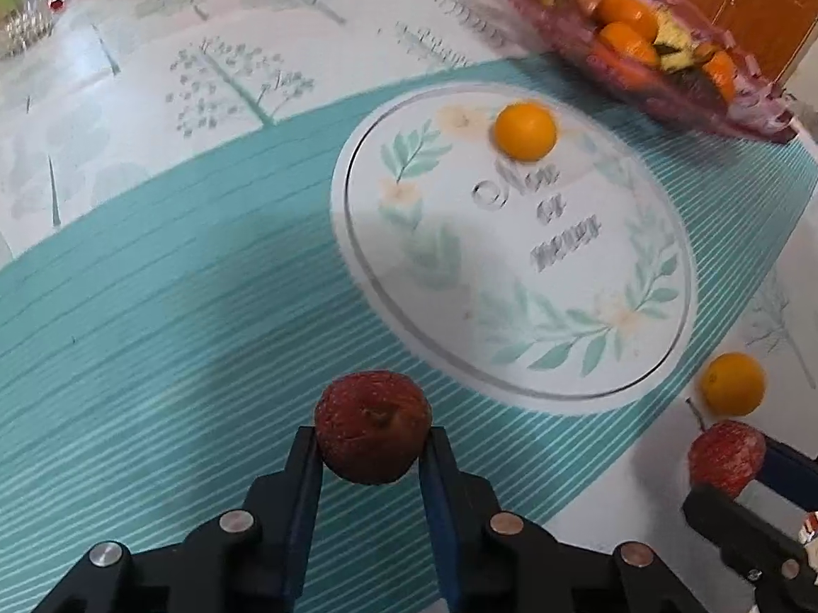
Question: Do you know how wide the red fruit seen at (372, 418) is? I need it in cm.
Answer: 2.9

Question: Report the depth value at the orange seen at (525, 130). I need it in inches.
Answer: 7.5

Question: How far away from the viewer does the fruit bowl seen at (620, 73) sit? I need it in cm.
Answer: 18.0

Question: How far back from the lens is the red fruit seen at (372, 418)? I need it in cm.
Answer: 10.5

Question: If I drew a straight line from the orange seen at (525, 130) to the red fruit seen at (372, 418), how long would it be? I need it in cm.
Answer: 16.8

